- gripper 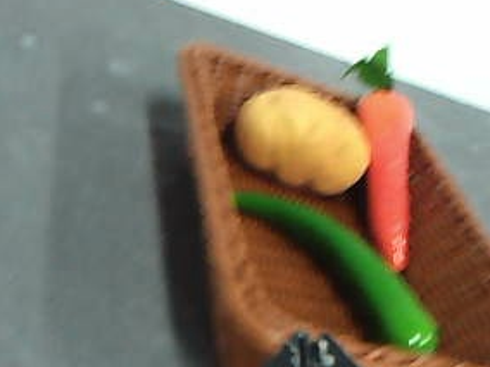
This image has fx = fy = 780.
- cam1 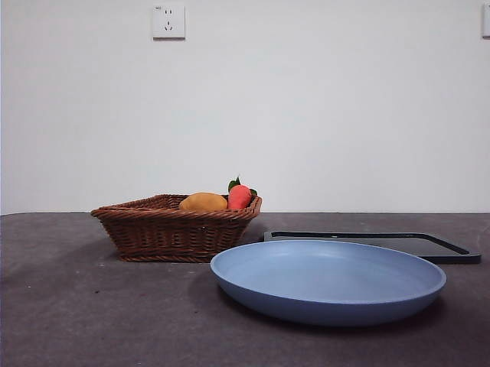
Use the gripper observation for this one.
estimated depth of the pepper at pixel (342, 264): 435 mm
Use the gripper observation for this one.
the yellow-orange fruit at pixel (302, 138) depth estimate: 496 mm
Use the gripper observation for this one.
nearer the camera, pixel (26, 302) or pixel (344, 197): pixel (26, 302)
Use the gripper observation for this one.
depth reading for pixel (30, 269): 376 mm
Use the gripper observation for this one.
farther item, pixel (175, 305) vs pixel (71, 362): pixel (175, 305)
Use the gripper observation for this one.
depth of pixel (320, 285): 447 mm
